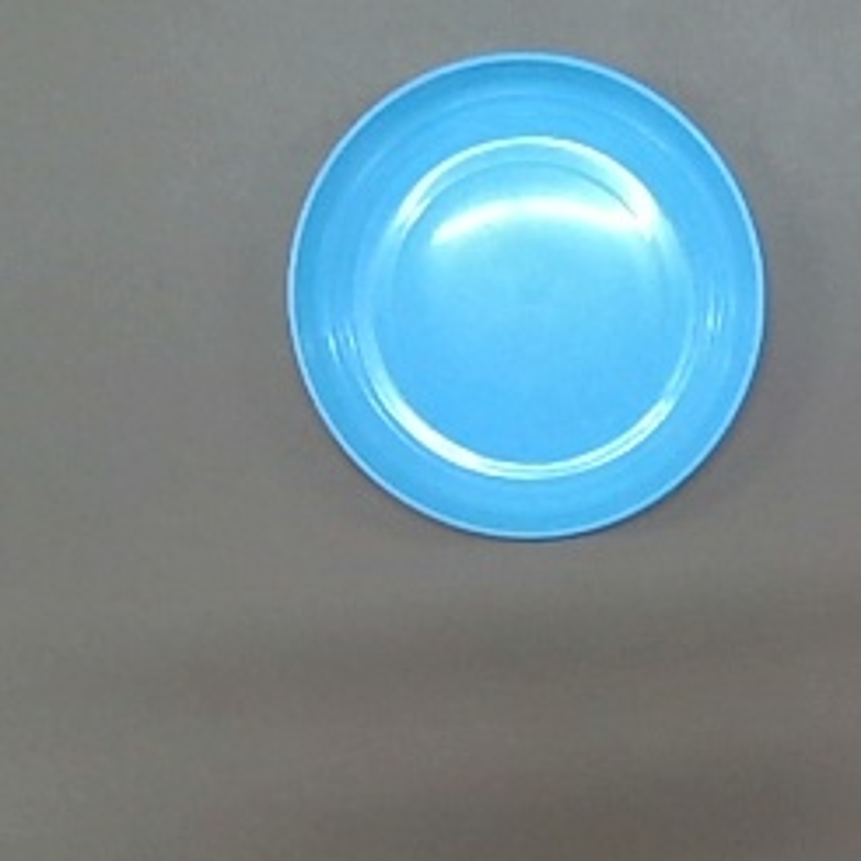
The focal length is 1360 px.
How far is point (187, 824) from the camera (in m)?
0.634
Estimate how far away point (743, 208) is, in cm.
56.0
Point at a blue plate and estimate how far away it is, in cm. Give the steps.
Position in the image: (526, 264)
Opposite edges: (357, 126), (696, 465)
Size in pixels = sqrt((696 - 357)^2 + (465 - 126)^2) = 479 px
True size: about 19.8 cm
Distance from the camera = focal length * true size / size in pixels = 1360 * 19.8 / 479 = 56.2 cm
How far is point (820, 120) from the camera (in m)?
0.577
